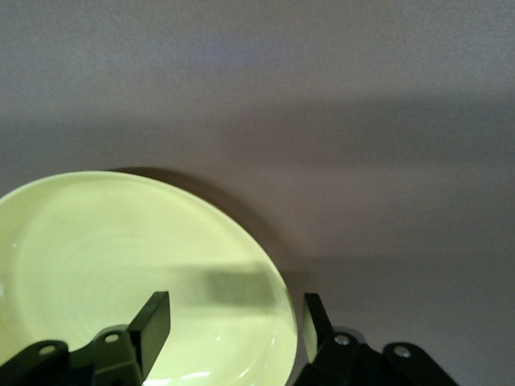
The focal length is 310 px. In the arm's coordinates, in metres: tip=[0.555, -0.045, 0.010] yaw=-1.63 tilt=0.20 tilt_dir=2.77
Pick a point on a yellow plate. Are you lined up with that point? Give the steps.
Yellow plate: at (93, 240)
Going straight down, the gripper lands at: (241, 294)
Error right in the picture ≈ -0.079 m
Error up in the picture ≈ 0.033 m
Picture right, in the arm's axes = (cos(yaw), sin(yaw)) = (cos(-1.63), sin(-1.63)) = (-0.059, -0.998)
Picture up, in the arm's axes = (-sin(yaw), cos(yaw)) = (0.998, -0.059)
Move = error right × picture right + error up × picture up = -0.079 × (-0.059, -0.998) + 0.033 × (0.998, -0.059) = (0.038, 0.077) m
Goal = tip + move = (0.555, -0.045) + (0.038, 0.077) = (0.593, 0.032) m
Length of the move = √(0.038² + 0.077²) = 0.086 m
Lined up (within 0.02 m)? 0.086 ≥ 0.02, so no
